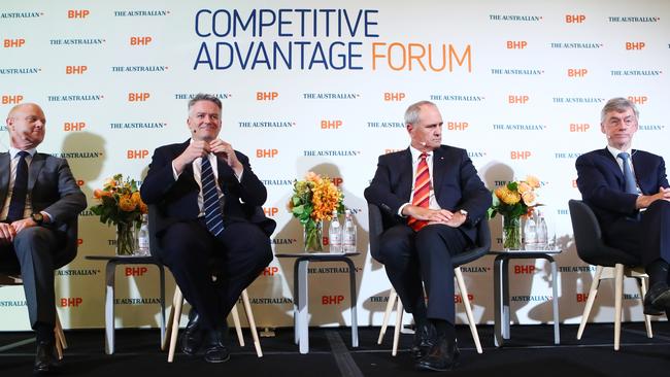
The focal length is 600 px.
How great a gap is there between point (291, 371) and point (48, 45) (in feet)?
10.5

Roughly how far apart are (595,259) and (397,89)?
1873 mm

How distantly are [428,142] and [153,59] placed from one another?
2.26m

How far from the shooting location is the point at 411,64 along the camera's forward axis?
4551mm

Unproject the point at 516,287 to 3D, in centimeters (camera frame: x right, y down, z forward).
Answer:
(136, 74, 446)

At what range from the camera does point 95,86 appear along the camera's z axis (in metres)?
4.45

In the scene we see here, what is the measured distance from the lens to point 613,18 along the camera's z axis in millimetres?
4711

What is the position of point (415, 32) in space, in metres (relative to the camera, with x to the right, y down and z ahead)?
(0.62, -1.20, 4.59)

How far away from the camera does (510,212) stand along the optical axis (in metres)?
3.94

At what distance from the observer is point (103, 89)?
14.6 feet

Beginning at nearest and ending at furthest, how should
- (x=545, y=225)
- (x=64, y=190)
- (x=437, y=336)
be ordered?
(x=437, y=336), (x=64, y=190), (x=545, y=225)

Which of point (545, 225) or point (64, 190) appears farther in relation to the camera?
point (545, 225)

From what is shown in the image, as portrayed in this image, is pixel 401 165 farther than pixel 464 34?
No

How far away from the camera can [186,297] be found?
299cm

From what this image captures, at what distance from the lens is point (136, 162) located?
4410 millimetres

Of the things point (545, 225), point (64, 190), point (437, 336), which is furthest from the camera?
point (545, 225)

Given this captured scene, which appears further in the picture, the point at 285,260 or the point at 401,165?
the point at 285,260

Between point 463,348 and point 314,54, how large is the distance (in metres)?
2.40

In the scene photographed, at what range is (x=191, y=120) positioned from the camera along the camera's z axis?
3396 millimetres

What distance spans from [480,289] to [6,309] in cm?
343

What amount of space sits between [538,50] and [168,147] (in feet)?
9.61

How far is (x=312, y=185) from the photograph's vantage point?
3.73m

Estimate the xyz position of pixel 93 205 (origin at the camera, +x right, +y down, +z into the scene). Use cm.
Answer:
(-176, 12, 436)
